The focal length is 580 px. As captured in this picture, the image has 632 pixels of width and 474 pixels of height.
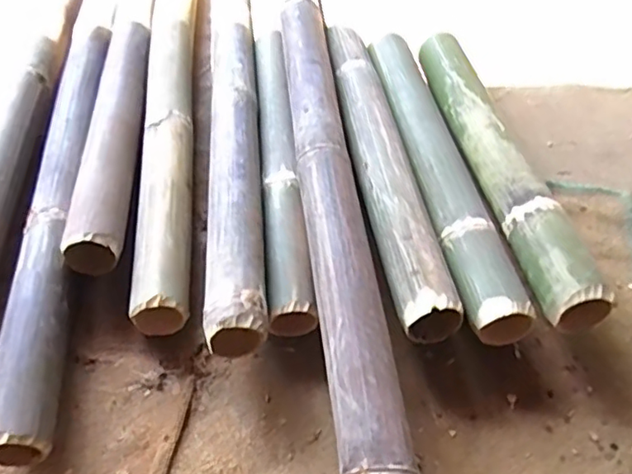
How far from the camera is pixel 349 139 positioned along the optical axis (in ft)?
2.438

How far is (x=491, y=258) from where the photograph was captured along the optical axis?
61.1 cm

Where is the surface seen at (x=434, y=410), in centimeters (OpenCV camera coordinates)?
(12.2, 17.8, 59.1)

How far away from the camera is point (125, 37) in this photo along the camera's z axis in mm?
925

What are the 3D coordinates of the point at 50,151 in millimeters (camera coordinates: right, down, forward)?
(-346, -112, 752)

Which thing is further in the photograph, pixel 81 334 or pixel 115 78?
pixel 115 78

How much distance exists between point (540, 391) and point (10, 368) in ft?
1.759

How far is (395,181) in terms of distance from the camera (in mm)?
673

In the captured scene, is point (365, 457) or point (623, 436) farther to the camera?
point (623, 436)

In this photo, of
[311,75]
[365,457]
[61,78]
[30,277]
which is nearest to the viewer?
[365,457]

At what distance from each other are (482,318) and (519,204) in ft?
0.506

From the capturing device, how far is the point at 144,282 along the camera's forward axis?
2.080 feet

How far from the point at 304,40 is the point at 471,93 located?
0.800ft

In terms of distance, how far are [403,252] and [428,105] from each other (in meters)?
0.290

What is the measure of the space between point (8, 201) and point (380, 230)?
0.452 meters

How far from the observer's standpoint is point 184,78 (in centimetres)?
89.2

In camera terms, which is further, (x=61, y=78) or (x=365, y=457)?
(x=61, y=78)

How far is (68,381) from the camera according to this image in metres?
0.631

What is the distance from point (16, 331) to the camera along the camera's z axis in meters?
0.596

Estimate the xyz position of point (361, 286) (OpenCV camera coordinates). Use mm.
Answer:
(45, 48, 564)

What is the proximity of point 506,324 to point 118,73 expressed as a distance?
25.46 inches

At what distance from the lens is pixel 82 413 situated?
607mm

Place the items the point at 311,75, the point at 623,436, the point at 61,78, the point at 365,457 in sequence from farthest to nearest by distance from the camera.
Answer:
the point at 61,78 > the point at 311,75 > the point at 623,436 > the point at 365,457
